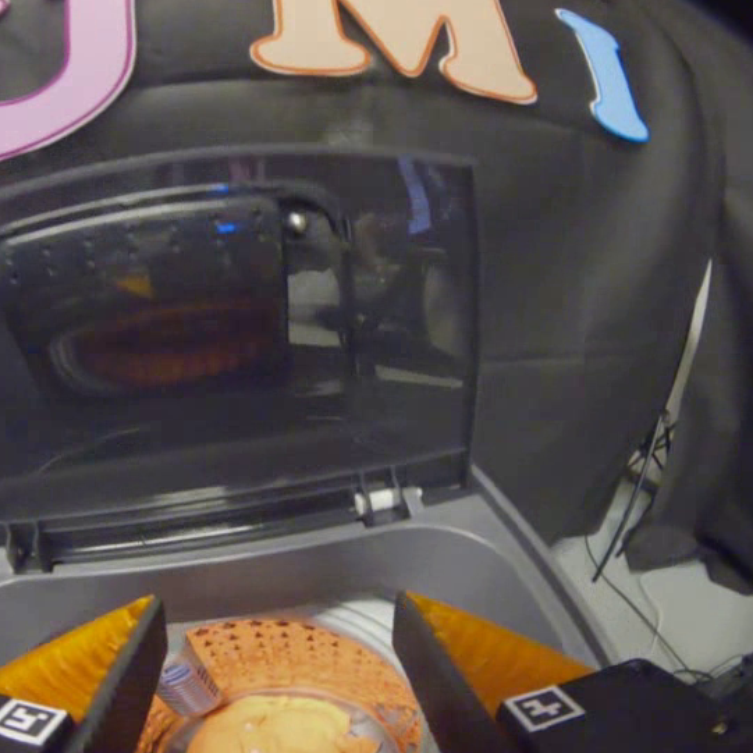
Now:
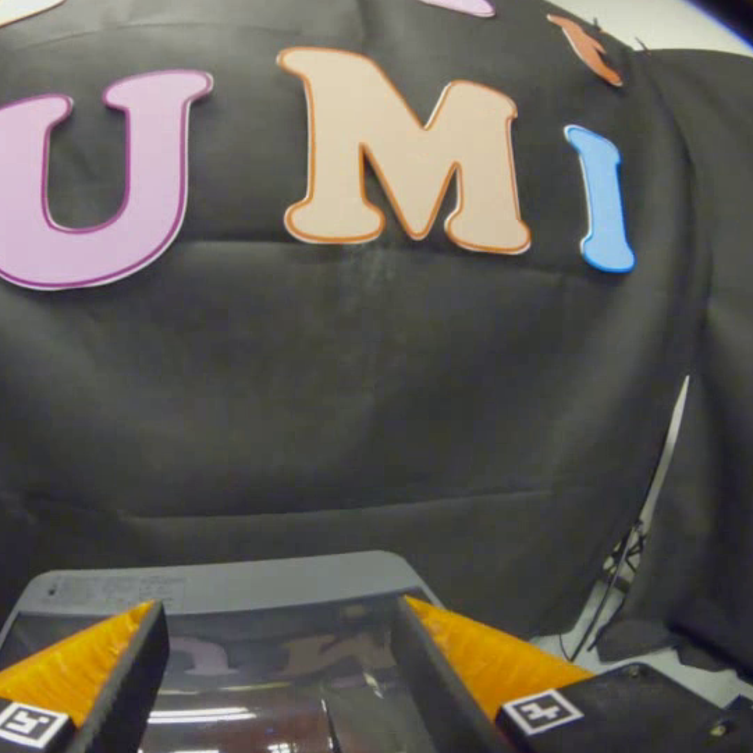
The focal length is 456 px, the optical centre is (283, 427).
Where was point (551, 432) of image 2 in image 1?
[578, 295]
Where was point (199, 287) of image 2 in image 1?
[158, 134]
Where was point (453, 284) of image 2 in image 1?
[455, 127]
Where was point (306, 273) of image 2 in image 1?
[282, 108]
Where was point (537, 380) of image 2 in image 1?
[558, 235]
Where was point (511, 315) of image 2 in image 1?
[521, 160]
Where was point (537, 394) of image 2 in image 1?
[559, 250]
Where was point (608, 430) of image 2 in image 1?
[636, 301]
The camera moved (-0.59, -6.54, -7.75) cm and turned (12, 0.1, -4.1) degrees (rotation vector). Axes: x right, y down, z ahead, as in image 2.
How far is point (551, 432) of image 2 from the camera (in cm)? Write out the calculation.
Same point in image 1: (578, 295)
Lens distortion: too large to triangulate
Estimated depth ≈ 53.9 cm
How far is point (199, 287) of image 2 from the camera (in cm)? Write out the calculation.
Same point in image 1: (158, 134)
Lens distortion: too large to triangulate
Estimated depth ≈ 42.4 cm
